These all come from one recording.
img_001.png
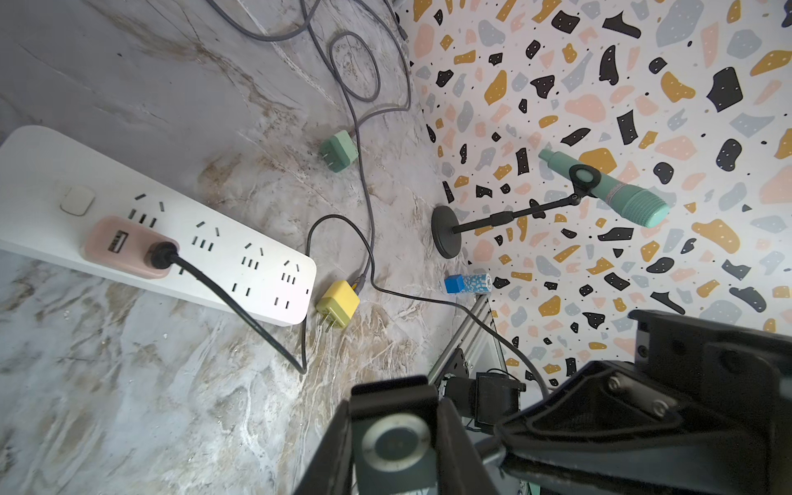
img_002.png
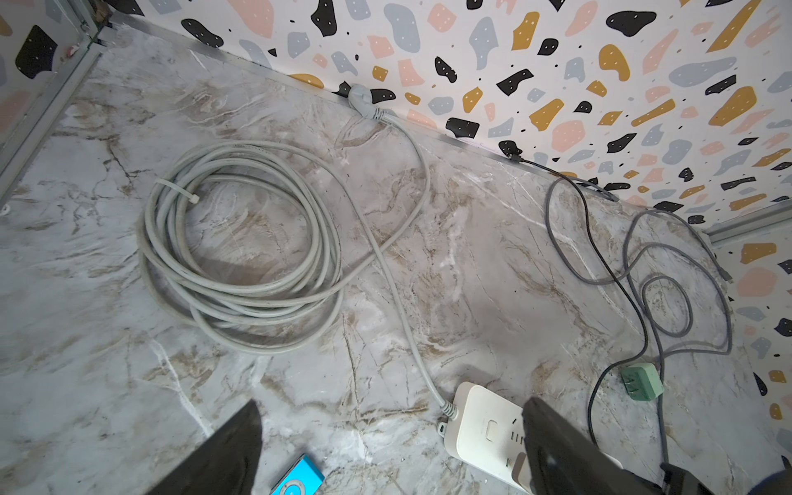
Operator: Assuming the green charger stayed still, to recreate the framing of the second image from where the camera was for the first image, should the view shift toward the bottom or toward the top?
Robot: Toward the top
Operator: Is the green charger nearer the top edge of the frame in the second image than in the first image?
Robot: No
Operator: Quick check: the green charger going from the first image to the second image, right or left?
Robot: Right
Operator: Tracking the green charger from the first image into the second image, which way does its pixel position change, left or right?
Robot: Right
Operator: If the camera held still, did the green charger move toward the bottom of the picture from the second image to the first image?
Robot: No
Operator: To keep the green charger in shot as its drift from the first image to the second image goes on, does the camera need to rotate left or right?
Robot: Right
